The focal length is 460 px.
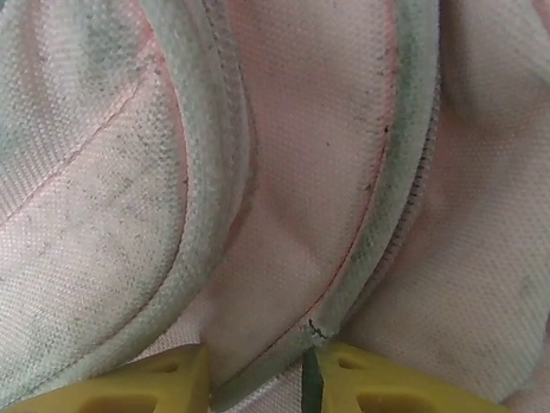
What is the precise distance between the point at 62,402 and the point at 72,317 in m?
0.02

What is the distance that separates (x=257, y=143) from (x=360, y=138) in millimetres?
18

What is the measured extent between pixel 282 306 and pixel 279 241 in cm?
1.3

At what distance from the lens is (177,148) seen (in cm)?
7.5

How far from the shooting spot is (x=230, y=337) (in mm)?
91

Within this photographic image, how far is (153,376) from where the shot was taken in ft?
0.25

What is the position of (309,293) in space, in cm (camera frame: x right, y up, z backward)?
(0.6, -1.6, -8.8)

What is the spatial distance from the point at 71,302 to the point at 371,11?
0.235 feet

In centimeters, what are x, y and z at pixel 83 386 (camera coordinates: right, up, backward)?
(-3.0, -2.8, -7.1)

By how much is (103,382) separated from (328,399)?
35 millimetres

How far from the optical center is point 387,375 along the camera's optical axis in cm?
7.7

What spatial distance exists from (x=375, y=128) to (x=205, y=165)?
0.093ft

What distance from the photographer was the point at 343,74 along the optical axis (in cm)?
7.3

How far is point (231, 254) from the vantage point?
88 mm

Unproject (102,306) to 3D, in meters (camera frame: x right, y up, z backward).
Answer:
(-0.031, -0.018, -0.083)

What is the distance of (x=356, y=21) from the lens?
0.227 ft

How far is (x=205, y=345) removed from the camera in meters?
0.09

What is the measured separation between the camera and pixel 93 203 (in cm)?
8.1
